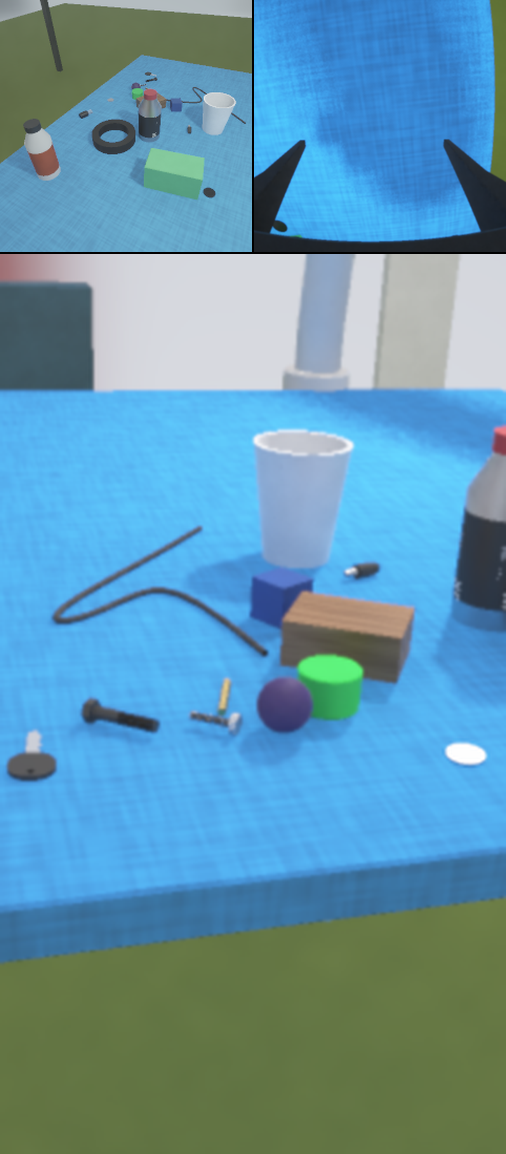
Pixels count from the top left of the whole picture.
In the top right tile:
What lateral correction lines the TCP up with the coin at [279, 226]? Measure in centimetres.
For the fingers to line up with the coin at [279, 226], the hand should shift 13.5 cm to the left.

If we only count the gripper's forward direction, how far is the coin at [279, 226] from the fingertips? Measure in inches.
The along-axis distance from the fingertips to the coin at [279, 226] works out to 4.0 in.

